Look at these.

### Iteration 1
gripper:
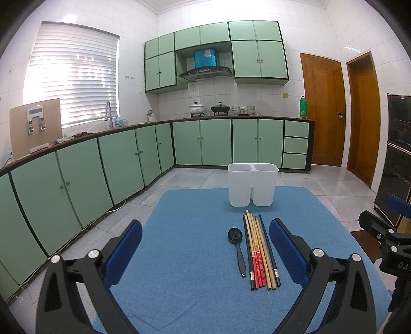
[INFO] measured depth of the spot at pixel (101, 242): 37.3 inches
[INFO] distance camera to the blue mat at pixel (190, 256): 12.0 inches
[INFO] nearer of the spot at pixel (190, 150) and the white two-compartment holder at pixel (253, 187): The white two-compartment holder at pixel (253, 187)
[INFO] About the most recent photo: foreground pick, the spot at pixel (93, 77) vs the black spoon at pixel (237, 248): The black spoon at pixel (237, 248)

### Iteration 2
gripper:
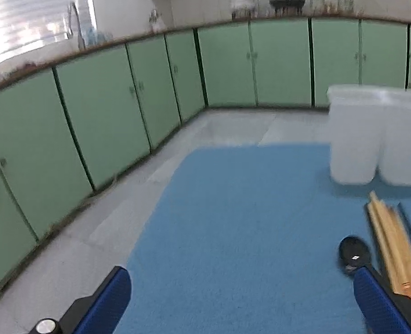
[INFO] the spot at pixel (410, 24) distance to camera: 52.6 inches
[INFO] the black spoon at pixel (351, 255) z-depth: 8.8 inches
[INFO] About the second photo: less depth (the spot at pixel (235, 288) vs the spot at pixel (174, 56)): The spot at pixel (235, 288)
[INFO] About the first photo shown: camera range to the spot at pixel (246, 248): 12.5 inches
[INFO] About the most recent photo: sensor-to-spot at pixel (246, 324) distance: 7.9 inches
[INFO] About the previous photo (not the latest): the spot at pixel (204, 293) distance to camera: 8.6 inches
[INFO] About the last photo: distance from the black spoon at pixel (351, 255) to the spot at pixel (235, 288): 4.5 inches
